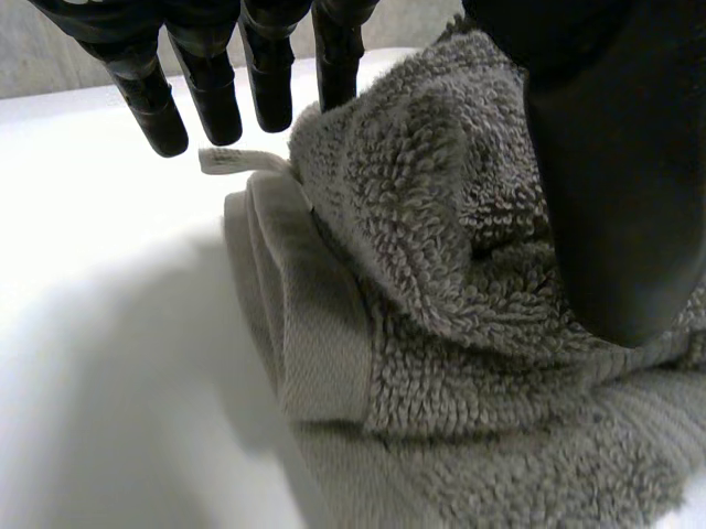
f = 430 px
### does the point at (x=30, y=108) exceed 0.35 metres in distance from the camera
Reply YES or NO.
YES

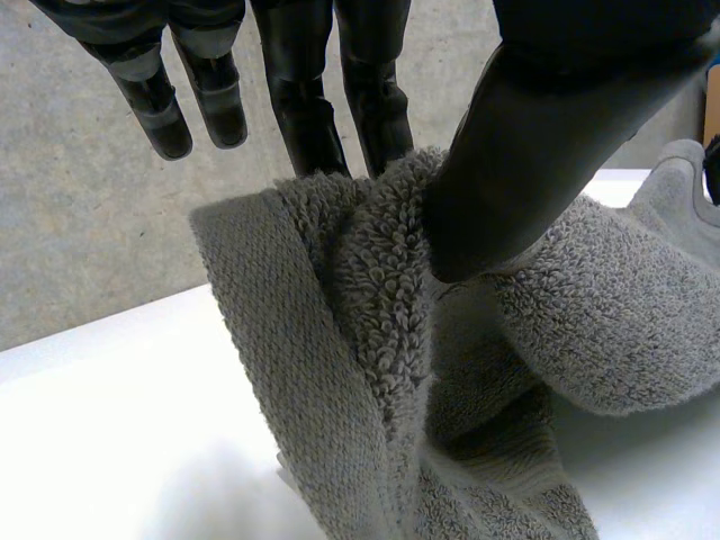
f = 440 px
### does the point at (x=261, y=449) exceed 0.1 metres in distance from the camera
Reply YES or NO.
YES

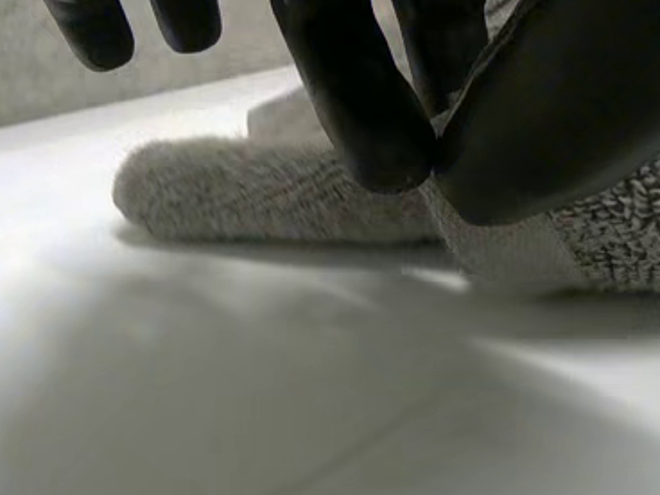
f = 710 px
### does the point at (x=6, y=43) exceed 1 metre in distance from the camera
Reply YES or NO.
NO

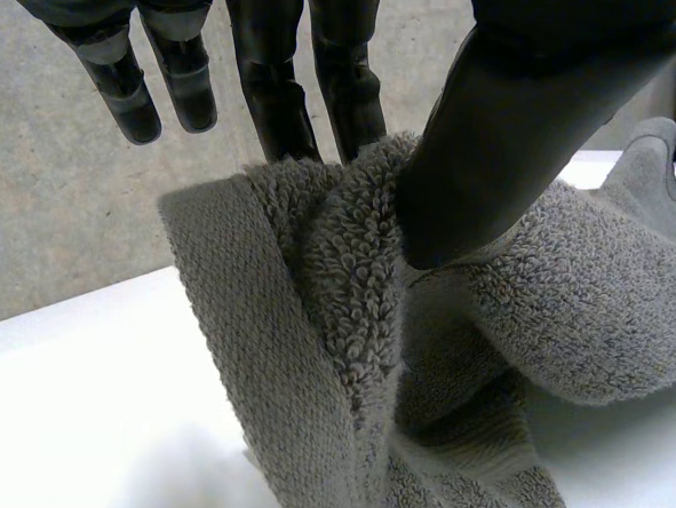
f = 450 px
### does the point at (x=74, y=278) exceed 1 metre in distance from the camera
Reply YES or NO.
NO

